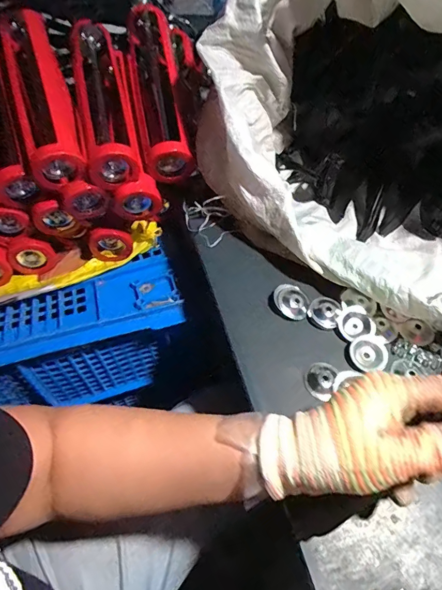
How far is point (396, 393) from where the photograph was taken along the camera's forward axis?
24.6 cm

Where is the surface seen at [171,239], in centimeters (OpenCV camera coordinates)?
(-7.3, -8.2, 58.5)

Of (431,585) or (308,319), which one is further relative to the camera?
(308,319)

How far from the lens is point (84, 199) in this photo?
17.74 inches

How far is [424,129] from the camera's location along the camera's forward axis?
42.0 cm

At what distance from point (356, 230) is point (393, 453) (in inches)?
11.13

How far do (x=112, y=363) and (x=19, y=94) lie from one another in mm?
396

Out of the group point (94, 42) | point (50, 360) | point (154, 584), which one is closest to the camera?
point (154, 584)

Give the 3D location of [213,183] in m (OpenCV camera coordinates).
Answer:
(-0.007, -0.122, 0.428)

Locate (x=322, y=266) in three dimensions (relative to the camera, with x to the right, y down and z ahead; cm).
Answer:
(10.1, -2.8, 38.4)

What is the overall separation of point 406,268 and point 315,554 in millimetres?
262

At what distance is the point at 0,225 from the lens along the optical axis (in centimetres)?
48.3

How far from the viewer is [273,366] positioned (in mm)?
358

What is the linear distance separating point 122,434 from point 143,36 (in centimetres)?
53.7

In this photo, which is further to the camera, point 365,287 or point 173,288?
point 173,288

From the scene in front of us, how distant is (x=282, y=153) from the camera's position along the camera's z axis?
459 mm

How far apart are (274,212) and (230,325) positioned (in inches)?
4.76

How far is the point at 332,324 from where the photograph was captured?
37.8 cm

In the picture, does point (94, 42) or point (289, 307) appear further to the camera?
point (94, 42)

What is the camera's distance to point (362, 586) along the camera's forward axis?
0.860 feet

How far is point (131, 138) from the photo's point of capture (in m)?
0.442

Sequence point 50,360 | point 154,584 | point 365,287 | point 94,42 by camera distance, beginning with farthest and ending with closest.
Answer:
point 94,42 > point 50,360 > point 154,584 > point 365,287

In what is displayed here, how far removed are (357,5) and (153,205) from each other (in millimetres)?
284
